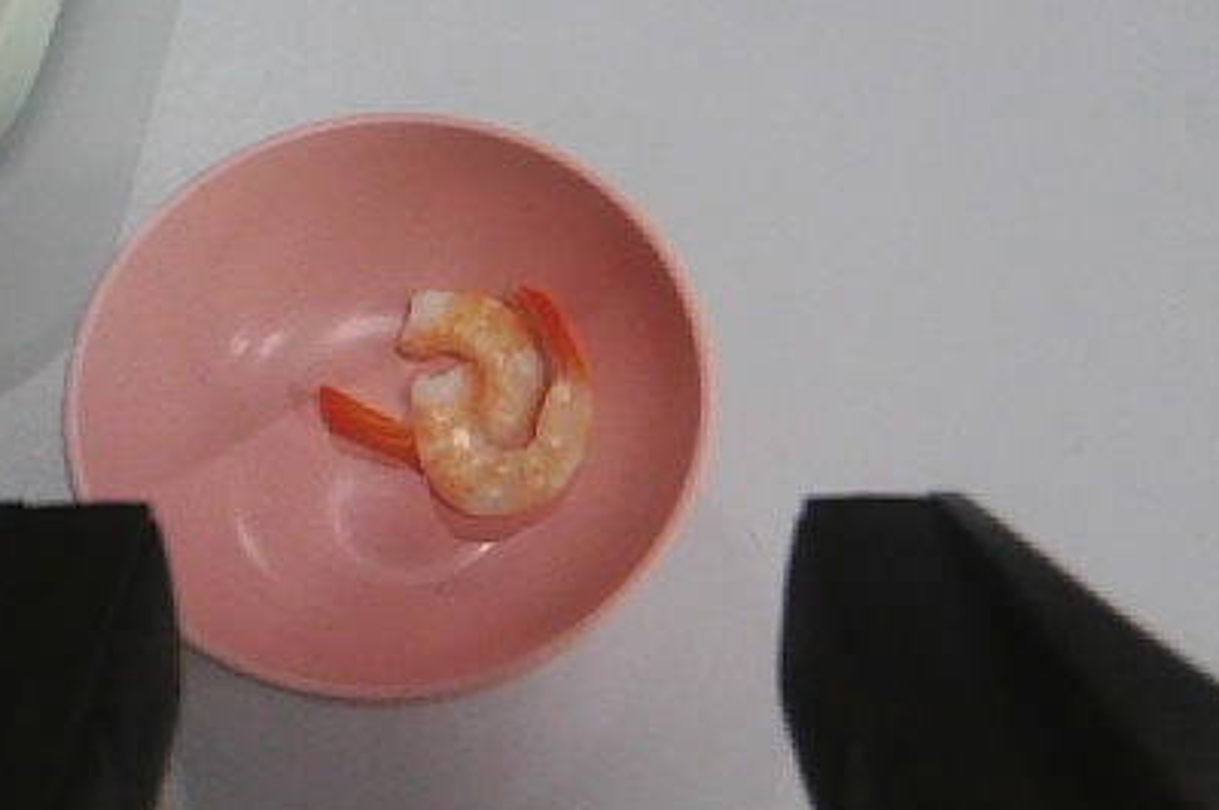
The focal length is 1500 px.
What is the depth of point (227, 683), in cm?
33.8
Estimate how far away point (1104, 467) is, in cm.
36.0
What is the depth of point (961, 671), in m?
0.091
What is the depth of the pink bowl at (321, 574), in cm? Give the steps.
Physical size ≈ 13.1 cm
Edges: (215, 168), (575, 637)
Apparent size = √((575 − 215)² + (637 − 168)²) = 591 px
Depth = focal length × physical size / apparent size = 1500 × 13.1 / 591 = 33.2 cm
